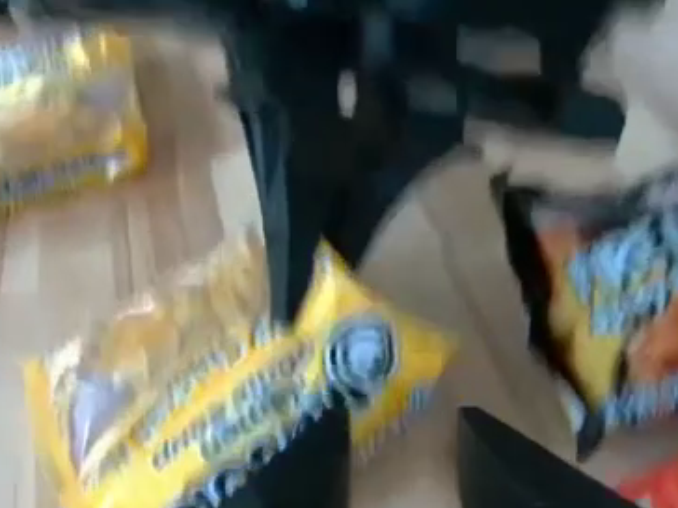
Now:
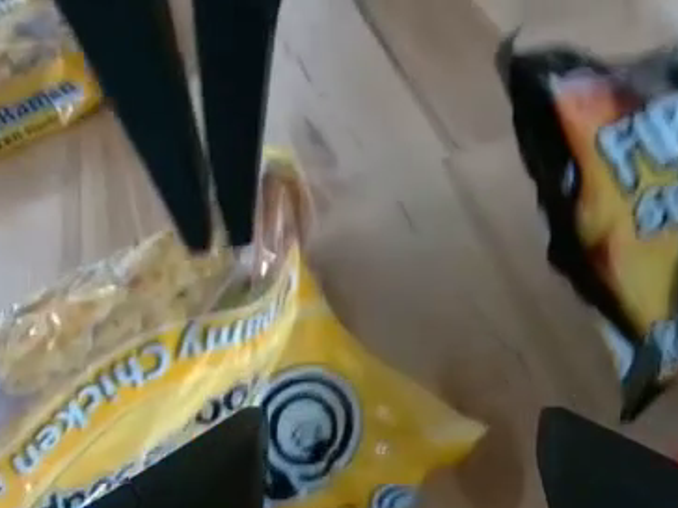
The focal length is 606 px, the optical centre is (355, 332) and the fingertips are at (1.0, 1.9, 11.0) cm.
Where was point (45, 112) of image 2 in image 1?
[95, 169]
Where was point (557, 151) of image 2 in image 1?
[535, 264]
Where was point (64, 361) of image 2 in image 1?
[160, 359]
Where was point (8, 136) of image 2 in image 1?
[58, 187]
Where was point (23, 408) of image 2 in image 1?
[131, 397]
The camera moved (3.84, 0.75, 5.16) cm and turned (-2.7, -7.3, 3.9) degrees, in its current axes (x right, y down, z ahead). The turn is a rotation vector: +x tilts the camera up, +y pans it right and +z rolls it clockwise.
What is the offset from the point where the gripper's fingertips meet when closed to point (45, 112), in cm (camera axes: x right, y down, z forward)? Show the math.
Same point in image 1: (95, 169)
Lens distortion: small
Corrected for the turn = (95, 169) rotated by (2.7, 7.3, -3.9) degrees = (169, 161)
Disparity in x = 169 - 45 = 124 px
Pixels from centre = 169 - 355 = -186 px
Depth = (focal length * move right - pixels from centre * move ahead) / disparity = (606 * 3.84 - (-186) * 5.16) / 124 = (2327.04 - (-959.76)) / 124 = 3286.8 / 124 = 26.5 cm
Right of the camera ~ -13.7 cm
Down from the camera ~ -9.7 cm
From the fingertips = (right, down, depth) - fingertips = (-13.7, -9.7, 26.5) - (1.0, 1.9, 11.0) = (-14.7, -11.6, 15.5) cm
Would closing now pinch that exact spot? no
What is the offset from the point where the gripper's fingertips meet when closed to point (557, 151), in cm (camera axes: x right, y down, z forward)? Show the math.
Same point in image 1: (535, 264)
Lens distortion: small
Corrected for the turn = (535, 264) rotated by (2.7, 7.3, -3.9) degrees = (618, 215)
Disparity in y = 215 - 151 = 64 px
Pixels from centre = 215 - 332 = -117 px
Depth = (focal length * move down - pixels from centre * move ahead) / disparity = (606 * 0.75 - (-117) * 5.16) / 64 = (454.5 - (-603.72)) / 64 = 1058.22 / 64 = 16.5 cm
Right of the camera = (x - centre x) * depth / focal length = (557 - 355) * 16.5 / 606 = 5.5 cm
Down from the camera = (y - centre y) * depth / focal length = (151 - 332) * 16.5 / 606 = -4.9 cm
From the fingertips = (right, down, depth) - fingertips = (5.5, -4.9, 16.5) - (1.0, 1.9, 11.0) = (4.5, -6.8, 5.5) cm
Would closing now pinch that exact spot? no
